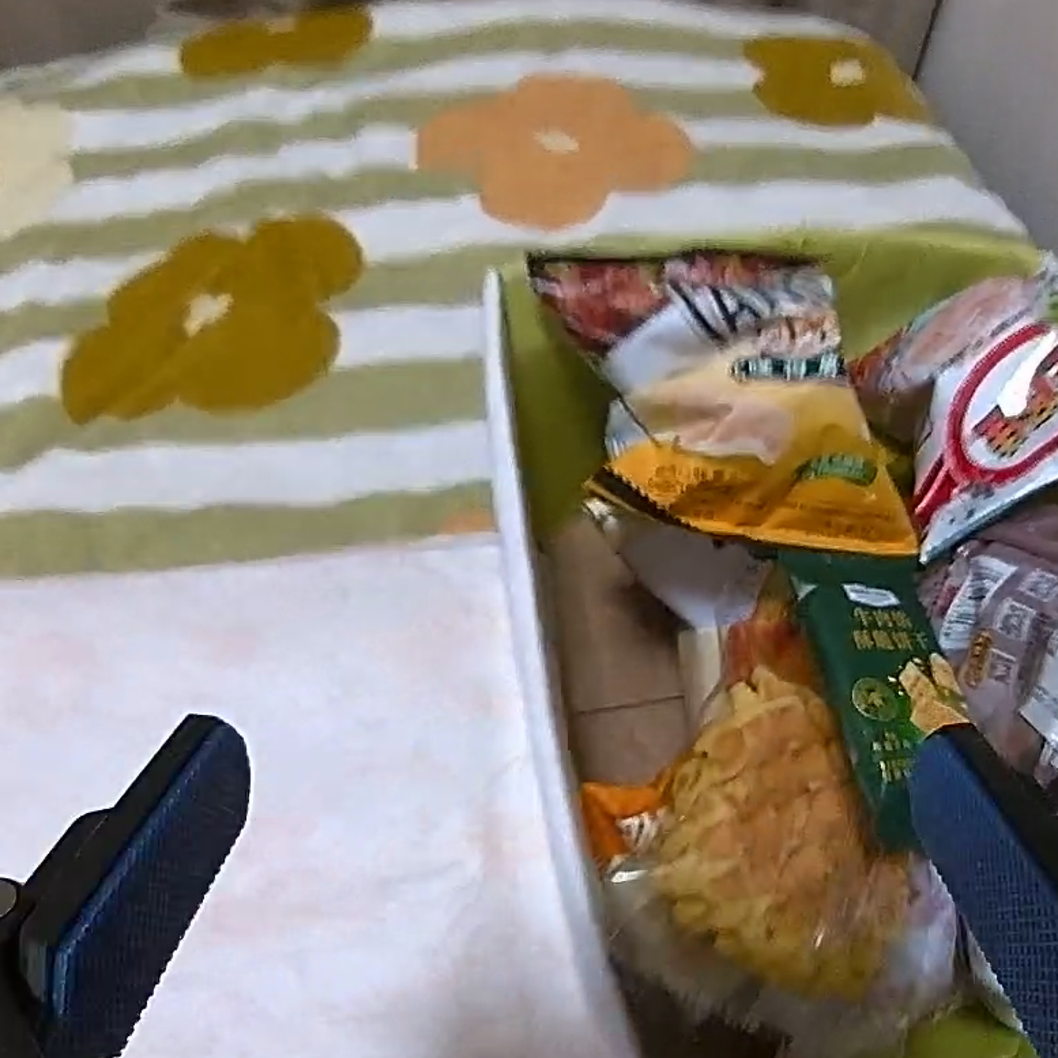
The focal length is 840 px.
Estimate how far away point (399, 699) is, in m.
0.32
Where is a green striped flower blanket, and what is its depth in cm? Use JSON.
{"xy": [155, 302], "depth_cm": 68.7}
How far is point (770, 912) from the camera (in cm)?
17.9
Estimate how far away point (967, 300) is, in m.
0.29
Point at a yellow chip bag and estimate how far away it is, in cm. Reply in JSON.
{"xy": [737, 425], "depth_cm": 23.1}
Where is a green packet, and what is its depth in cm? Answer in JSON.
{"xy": [881, 666], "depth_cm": 22.1}
